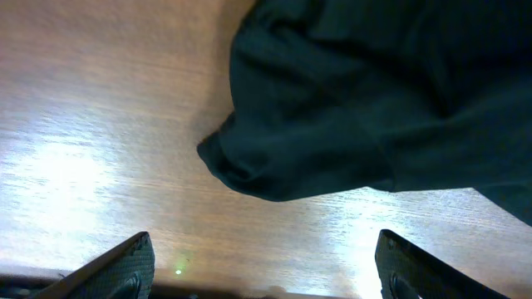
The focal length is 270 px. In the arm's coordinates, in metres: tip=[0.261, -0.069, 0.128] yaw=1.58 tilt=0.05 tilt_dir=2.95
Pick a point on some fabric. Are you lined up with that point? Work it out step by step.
Fabric: at (381, 85)
Where the gripper would land: (264, 130)
Gap right in the image ~ 0.088 m
Gap up in the image ~ 0.033 m
Image right, in the arm's axes = (cos(yaw), sin(yaw)) = (cos(1.58), sin(1.58)) = (-0.009, 1.000)
Image up, in the arm's axes = (-sin(yaw), cos(yaw)) = (-1.000, -0.009)
Move = gap right * image right + gap up * image up = 0.088 * (-0.009, 1.000) + 0.033 * (-1.000, -0.009) = (-0.034, 0.088) m
Goal = tip + move = (0.261, -0.069) + (-0.034, 0.088) = (0.227, 0.019) m
Distance to move = sqrt((-0.034)**2 + 0.088**2) = 0.094 m
Lined up (within 0.02 m)? 0.094 >= 0.02, so no
